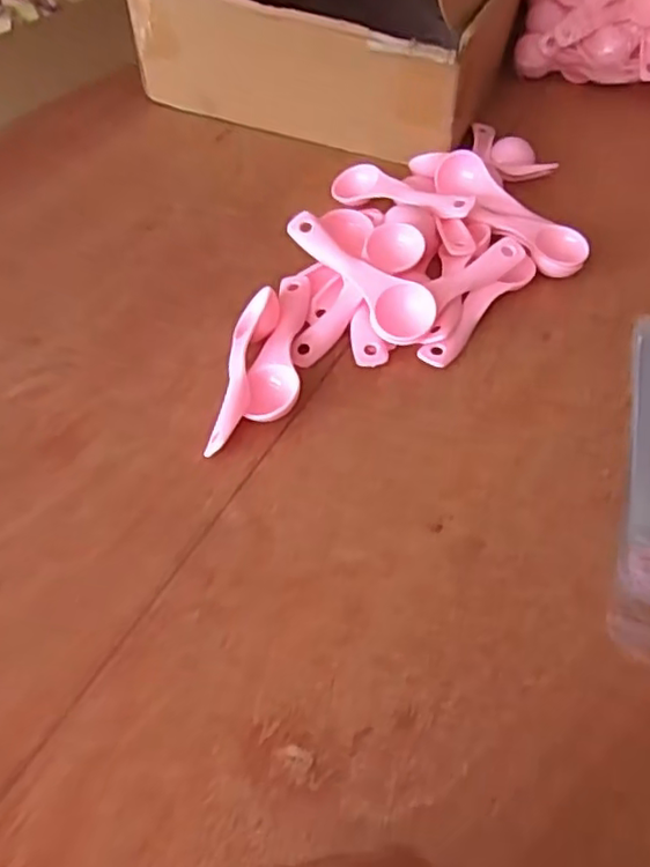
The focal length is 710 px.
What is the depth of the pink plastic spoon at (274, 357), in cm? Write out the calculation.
Opposite edges: (286, 278), (268, 421)
Actual size across the view ≈ 8.2 cm
Size in the image = √((286 - 268)² + (421 - 278)²) = 144 px
Depth = focal length · actual size / size in the image = 710 · 8.2 / 144 = 40.4 cm
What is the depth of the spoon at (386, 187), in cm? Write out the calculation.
Opposite edges: (332, 182), (475, 199)
Actual size across the view ≈ 9.8 cm
Size in the image = √((475 - 332)² + (199 - 182)²) = 144 px
Depth = focal length · actual size / size in the image = 710 · 9.8 / 144 = 48.3 cm
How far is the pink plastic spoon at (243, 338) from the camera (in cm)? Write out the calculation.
Opposite edges: (270, 286), (205, 457)
Actual size across the view ≈ 9.8 cm
Size in the image = √((270 - 205)² + (457 - 286)²) = 183 px
Depth = focal length · actual size / size in the image = 710 · 9.8 / 183 = 38.0 cm
